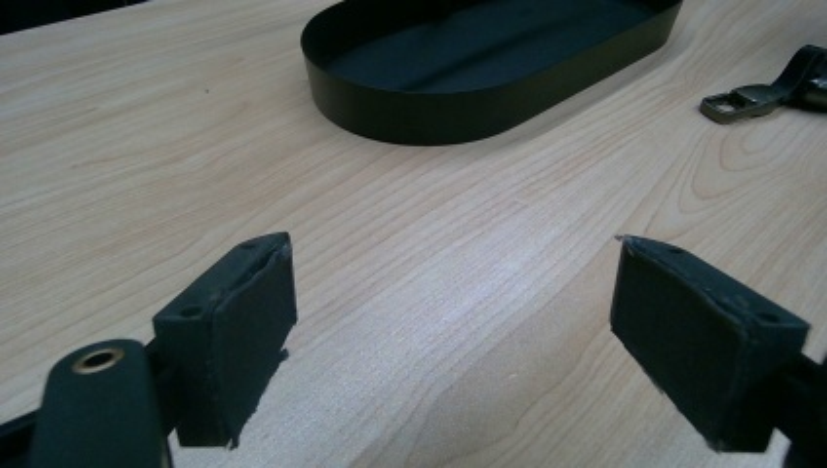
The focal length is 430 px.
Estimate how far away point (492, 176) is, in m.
0.211
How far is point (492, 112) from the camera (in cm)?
22.4
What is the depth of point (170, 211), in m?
0.198
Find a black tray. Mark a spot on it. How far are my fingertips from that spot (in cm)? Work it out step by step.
Where the fingertips would meet: at (449, 262), depth: about 11.4 cm
Black tray: at (435, 73), depth: about 27.2 cm
Ahead = object depth - fingertip depth = 27.2 - 11.4 = 15.8 cm
Right of the fingertips: about 0.5 cm
Down from the fingertips: about -11.1 cm
Distance = sqrt(ahead^2 + right^2 + down^2) = sqrt(15.8^2 + 0.5^2 + (-11.1)^2) = 19.3 cm
